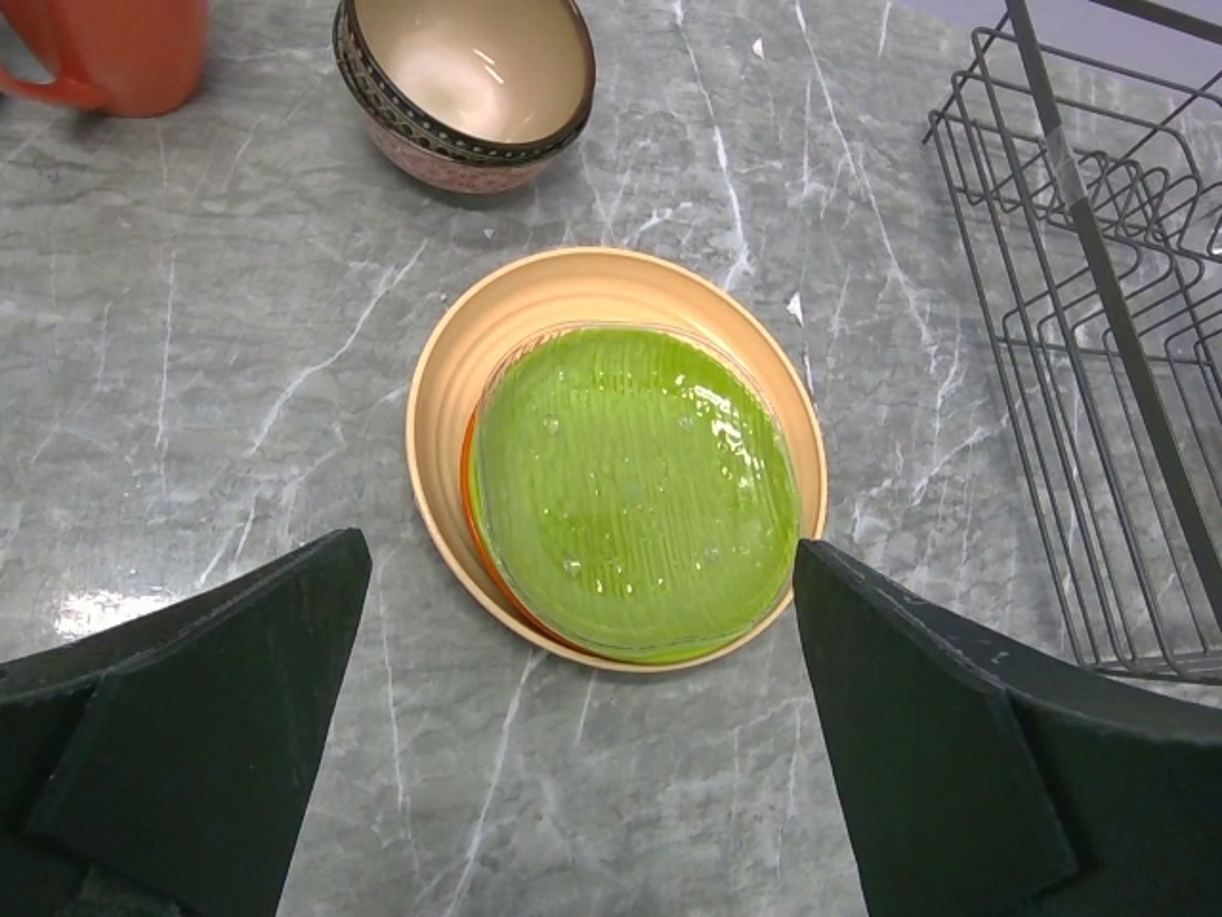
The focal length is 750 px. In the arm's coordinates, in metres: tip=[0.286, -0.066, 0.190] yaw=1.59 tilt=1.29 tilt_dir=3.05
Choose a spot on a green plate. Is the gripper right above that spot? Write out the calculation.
Green plate: at (638, 511)
Spot straight below the gripper: (444, 661)
Offset right in the picture ≈ 0.072 m
Offset up in the picture ≈ 0.064 m
Picture right, in the arm's axes = (cos(yaw), sin(yaw)) = (cos(1.59), sin(1.59)) = (-0.019, 1.000)
Picture up, in the arm's axes = (-sin(yaw), cos(yaw)) = (-1.000, -0.019)
Move = offset right × picture right + offset up × picture up = 0.072 × (-0.019, 1.000) + 0.064 × (-1.000, -0.019) = (-0.065, 0.071) m
Goal = tip + move = (0.286, -0.066) + (-0.065, 0.071) = (0.221, 0.005) m
Distance to move = √((-0.065)² + 0.071²) = 0.096 m
Lined up (within 0.02 m)? 0.096 ≥ 0.02, so no
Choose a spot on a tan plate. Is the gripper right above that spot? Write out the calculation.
Tan plate: at (566, 285)
Spot straight below the gripper: (444, 661)
Offset right in the picture ≈ 0.038 m
Offset up in the picture ≈ 0.177 m
Picture right, in the arm's axes = (cos(yaw), sin(yaw)) = (cos(1.59), sin(1.59)) = (-0.019, 1.000)
Picture up, in the arm's axes = (-sin(yaw), cos(yaw)) = (-1.000, -0.019)
Move = offset right × picture right + offset up × picture up = 0.038 × (-0.019, 1.000) + 0.177 × (-1.000, -0.019) = (-0.178, 0.035) m
Goal = tip + move = (0.286, -0.066) + (-0.178, 0.035) = (0.108, -0.031) m
Distance to move = √((-0.178)² + 0.035²) = 0.181 m
Lined up (within 0.02 m)? 0.181 ≥ 0.02, so no
